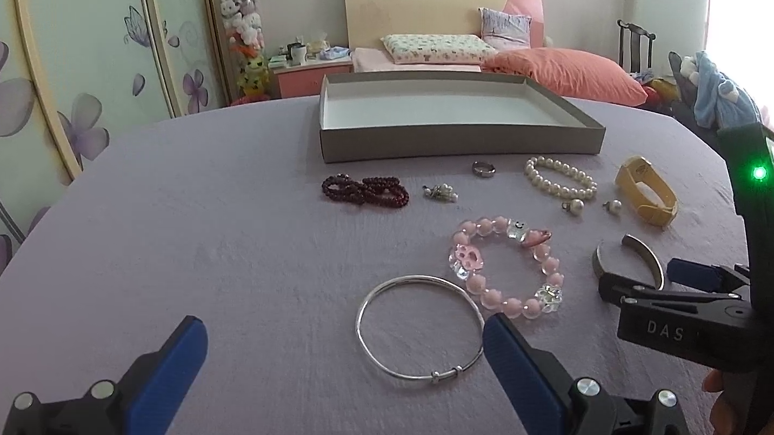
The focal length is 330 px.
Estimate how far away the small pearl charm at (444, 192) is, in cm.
27.2
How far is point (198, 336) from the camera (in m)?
0.10
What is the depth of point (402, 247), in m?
0.22
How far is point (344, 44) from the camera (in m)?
2.01
